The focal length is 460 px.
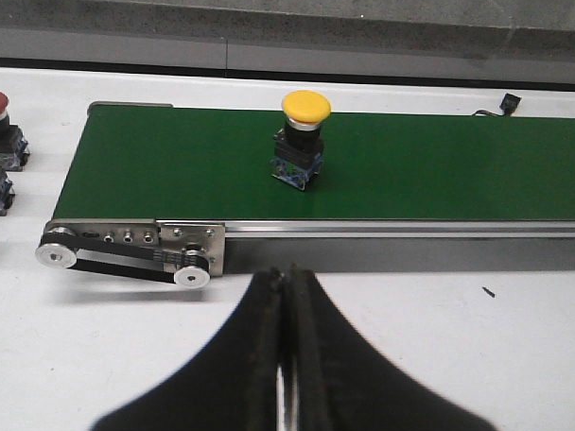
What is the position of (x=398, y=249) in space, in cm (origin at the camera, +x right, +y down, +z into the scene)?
(10.8, 3.2, 45.2)

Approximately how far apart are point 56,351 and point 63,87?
0.35 m

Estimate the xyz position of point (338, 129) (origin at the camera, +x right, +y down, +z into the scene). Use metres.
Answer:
(0.050, -0.085, 0.455)

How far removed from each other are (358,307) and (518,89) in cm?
48.0

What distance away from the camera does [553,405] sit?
359 millimetres

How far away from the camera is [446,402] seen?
2.55 inches

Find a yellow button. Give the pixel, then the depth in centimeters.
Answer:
(301, 142), 35.8 centimeters

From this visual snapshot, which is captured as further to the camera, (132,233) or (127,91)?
(127,91)

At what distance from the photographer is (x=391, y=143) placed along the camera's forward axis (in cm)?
44.8

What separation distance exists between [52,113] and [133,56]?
0.432ft

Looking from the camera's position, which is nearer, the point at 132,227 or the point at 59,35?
the point at 132,227

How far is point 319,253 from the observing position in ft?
1.44

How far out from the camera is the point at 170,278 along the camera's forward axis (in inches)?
14.47

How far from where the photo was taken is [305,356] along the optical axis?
0.266ft

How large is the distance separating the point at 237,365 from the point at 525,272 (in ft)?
1.45

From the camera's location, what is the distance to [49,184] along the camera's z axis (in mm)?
459

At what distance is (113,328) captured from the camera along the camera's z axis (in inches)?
14.32

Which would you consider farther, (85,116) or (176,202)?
(85,116)
